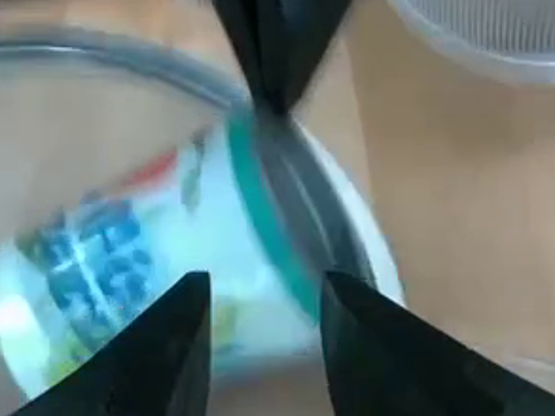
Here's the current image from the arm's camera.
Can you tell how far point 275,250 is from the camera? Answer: 0.130 m
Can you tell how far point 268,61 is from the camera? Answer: 0.150 m
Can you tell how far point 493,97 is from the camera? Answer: 0.246 m
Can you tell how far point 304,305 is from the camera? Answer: 0.132 m
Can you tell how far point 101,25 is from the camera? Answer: 0.305 m
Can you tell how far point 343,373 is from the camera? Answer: 0.094 m
